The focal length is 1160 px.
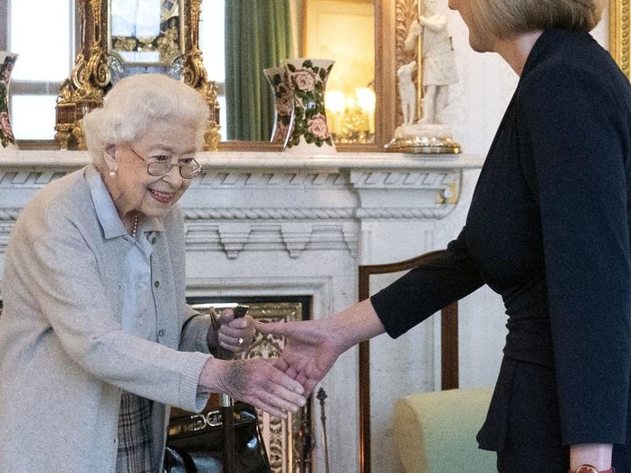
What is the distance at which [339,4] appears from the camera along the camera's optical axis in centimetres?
412

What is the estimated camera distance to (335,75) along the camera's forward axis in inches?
162

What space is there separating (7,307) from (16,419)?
22cm

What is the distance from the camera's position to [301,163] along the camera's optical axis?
3.88 m

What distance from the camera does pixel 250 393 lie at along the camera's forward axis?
198cm

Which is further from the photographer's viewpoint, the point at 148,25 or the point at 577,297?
the point at 148,25

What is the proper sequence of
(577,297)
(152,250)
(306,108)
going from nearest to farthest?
(577,297) → (152,250) → (306,108)

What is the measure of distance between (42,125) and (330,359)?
6.99ft

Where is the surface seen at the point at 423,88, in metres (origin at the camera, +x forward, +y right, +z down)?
(3.98, 0.37, -0.51)

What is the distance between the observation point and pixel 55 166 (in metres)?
3.77

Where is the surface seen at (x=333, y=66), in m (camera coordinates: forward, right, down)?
(4.08, 0.06, -0.60)

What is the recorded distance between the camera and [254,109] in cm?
405

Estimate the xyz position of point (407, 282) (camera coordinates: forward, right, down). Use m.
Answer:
(1.90, 0.15, 0.08)

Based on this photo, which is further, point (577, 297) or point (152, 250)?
point (152, 250)

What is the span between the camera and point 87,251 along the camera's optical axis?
2.12m

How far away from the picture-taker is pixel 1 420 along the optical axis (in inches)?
84.8

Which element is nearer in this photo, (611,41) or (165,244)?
(165,244)

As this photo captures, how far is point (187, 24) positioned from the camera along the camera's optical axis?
3.96 m

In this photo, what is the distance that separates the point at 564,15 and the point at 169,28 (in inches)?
102

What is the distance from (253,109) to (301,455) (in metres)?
1.24

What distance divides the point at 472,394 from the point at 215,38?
1.52 meters

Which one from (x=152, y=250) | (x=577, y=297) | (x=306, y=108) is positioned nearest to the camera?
(x=577, y=297)

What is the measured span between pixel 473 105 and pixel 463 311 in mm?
757
